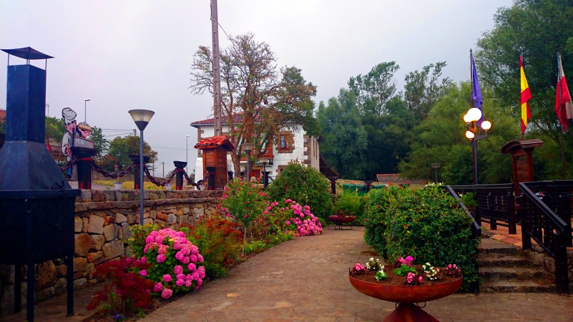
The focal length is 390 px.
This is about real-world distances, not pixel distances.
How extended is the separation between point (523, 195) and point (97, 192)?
22.7 feet

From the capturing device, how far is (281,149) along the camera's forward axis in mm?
30484

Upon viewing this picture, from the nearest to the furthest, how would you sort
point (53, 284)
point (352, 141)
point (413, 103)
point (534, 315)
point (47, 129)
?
point (534, 315) < point (53, 284) < point (47, 129) < point (352, 141) < point (413, 103)

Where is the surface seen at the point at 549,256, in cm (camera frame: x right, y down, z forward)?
(369, 135, 551)

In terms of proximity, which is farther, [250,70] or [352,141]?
[352,141]

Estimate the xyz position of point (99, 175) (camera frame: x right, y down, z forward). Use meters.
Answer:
(-12.74, 1.01, 26.67)

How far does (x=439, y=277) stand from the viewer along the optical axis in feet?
12.8

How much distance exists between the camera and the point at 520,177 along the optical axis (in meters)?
8.70

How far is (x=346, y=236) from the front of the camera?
38.7 feet

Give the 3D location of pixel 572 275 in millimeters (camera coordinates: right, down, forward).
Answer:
(3817, 1534, 5227)

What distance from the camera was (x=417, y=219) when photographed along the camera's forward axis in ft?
17.6

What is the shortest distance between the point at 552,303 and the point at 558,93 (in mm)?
11085

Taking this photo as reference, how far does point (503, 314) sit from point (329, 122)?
3981 centimetres

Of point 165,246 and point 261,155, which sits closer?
point 165,246

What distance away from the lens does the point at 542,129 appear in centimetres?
2202

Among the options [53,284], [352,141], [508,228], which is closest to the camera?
[53,284]

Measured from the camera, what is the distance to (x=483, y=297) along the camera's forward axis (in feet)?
16.9

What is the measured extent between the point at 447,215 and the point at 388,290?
2.16 m

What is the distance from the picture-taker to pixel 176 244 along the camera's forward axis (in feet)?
18.9

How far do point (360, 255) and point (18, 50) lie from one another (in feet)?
22.6

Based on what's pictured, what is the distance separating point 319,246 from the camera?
32.4 feet

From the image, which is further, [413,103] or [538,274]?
[413,103]

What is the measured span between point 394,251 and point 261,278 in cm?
231
